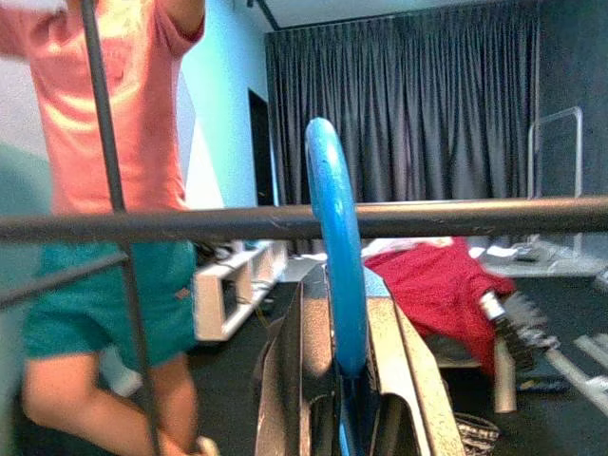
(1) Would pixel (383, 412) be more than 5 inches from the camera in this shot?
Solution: no
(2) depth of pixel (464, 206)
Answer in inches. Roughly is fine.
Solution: Somewhere near 11 inches.
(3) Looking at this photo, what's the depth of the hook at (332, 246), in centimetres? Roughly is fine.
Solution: The depth is 7 centimetres.
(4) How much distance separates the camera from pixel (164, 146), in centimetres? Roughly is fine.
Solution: It's roughly 90 centimetres from the lens.
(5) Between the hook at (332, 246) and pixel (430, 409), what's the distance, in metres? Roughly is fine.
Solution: approx 0.03 metres
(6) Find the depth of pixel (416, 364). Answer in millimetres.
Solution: Roughly 71 millimetres.
